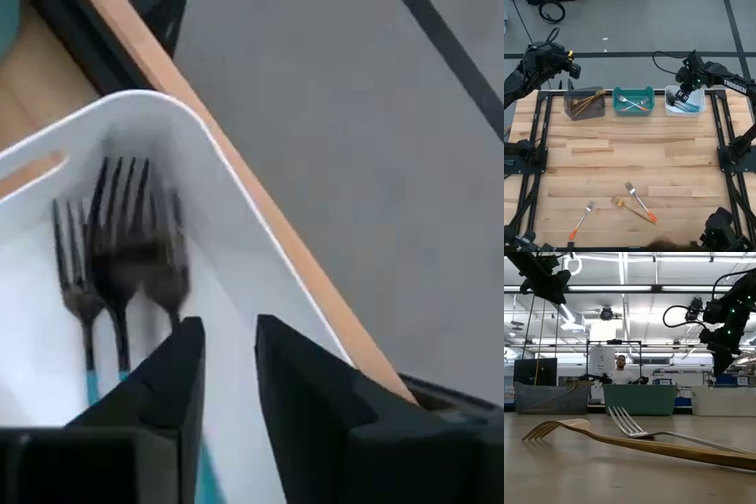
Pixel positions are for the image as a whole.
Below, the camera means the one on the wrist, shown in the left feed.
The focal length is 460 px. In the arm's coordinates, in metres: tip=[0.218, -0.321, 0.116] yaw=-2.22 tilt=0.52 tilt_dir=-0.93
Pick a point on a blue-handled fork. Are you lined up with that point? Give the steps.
Blue-handled fork: pixel (121, 280)
Going straight down, the gripper lands at: (176, 325)
Error right in the picture ≈ -0.027 m
Error up in the picture ≈ 0.020 m
Picture right, in the arm's axes = (cos(yaw), sin(yaw)) = (cos(-2.22), sin(-2.22)) = (-0.605, -0.797)
Picture up, in the arm's axes = (-sin(yaw), cos(yaw)) = (0.797, -0.605)
Move = error right × picture right + error up × picture up = -0.027 × (-0.605, -0.797) + 0.020 × (0.797, -0.605) = (0.032, 0.009) m
Target = tip + move = (0.218, -0.321) + (0.032, 0.009) = (0.250, -0.312) m
Length of the move = √(0.032² + 0.009²) = 0.033 m
Lined up (within 0.02 m)? 0.033 ≥ 0.02, so no
